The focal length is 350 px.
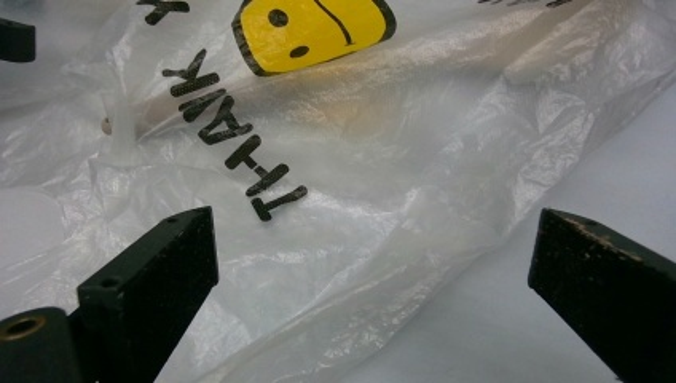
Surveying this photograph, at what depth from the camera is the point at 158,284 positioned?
0.218 ft

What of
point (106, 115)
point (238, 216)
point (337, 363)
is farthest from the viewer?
point (106, 115)

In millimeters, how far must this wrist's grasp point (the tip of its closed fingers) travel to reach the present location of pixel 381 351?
55

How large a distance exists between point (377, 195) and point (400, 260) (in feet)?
0.12

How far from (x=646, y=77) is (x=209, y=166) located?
9.79 inches

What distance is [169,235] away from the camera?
0.07 metres

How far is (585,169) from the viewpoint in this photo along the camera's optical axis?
16.6 cm

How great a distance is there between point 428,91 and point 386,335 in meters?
0.14

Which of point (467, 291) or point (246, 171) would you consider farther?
point (246, 171)

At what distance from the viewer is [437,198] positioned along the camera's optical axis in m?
0.16

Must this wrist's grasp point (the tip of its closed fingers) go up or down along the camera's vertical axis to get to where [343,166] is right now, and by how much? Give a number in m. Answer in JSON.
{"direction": "up", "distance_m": 0.022}

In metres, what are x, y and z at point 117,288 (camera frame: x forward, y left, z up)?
(0.057, 0.036, -0.016)

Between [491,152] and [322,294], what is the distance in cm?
10.9

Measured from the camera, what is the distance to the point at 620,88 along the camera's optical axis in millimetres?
190

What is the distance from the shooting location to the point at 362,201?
167mm

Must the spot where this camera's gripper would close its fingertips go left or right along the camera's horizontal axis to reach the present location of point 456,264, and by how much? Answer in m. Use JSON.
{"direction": "right", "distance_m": 0.041}

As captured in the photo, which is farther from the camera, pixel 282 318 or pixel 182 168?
pixel 182 168

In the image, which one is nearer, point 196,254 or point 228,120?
point 196,254

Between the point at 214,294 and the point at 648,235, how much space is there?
185 millimetres

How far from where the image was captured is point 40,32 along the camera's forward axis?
29.1 cm

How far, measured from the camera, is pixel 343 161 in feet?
0.60

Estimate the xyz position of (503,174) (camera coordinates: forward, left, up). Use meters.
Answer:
(0.167, -0.081, 0.009)

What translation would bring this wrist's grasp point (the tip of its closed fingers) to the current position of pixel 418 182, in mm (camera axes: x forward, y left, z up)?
(58, -31, 13)

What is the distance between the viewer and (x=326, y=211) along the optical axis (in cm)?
16.6

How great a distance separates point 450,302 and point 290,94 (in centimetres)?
14.1

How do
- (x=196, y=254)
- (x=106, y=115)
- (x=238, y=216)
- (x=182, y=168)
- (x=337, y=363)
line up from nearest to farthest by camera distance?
1. (x=196, y=254)
2. (x=337, y=363)
3. (x=238, y=216)
4. (x=182, y=168)
5. (x=106, y=115)

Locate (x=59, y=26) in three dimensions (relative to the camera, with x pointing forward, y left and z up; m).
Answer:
(0.294, 0.237, 0.142)
